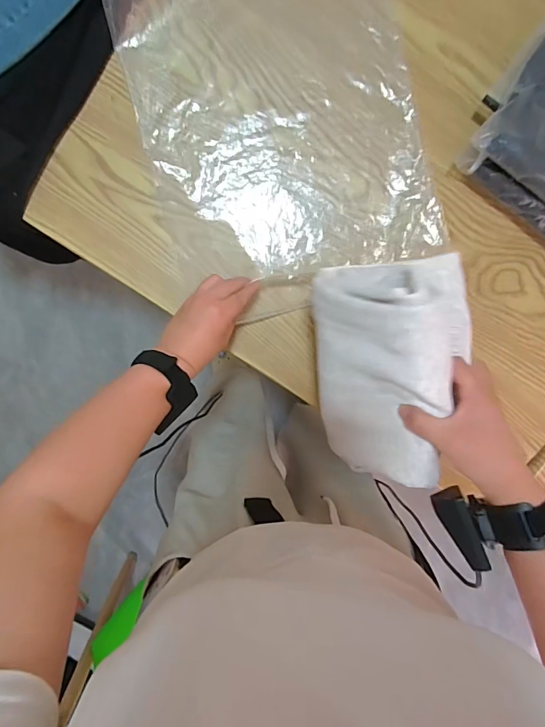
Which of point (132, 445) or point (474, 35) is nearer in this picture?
point (132, 445)

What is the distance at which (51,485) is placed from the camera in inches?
11.90

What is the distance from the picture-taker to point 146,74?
0.497 m

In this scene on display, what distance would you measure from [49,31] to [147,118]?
0.438ft

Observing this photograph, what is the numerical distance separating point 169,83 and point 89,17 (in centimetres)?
10.6

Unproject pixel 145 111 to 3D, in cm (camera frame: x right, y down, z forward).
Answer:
(-15.9, -31.6, 50.4)

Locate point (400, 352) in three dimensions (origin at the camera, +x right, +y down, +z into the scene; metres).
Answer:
(0.109, -0.010, 0.356)

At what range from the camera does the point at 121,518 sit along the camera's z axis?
136.9 centimetres

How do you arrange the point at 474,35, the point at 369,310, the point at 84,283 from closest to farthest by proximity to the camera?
the point at 369,310
the point at 474,35
the point at 84,283

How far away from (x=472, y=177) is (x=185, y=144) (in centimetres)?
36.1

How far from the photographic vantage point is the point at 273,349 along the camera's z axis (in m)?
0.566

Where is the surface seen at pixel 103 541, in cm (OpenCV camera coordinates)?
(-56.1, 58.4, 134.4)

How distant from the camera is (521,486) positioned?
348 mm

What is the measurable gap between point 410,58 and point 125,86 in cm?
36.2

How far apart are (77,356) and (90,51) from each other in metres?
1.005

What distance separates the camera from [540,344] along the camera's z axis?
1.901 feet

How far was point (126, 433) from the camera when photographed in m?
0.371

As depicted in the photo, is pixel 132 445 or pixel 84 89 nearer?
pixel 132 445

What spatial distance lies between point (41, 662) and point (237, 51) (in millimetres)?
621

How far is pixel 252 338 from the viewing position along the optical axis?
56.2cm

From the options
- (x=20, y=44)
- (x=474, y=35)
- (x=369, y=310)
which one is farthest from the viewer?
(x=474, y=35)

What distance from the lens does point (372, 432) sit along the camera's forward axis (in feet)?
1.369

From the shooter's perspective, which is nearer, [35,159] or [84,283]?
[35,159]
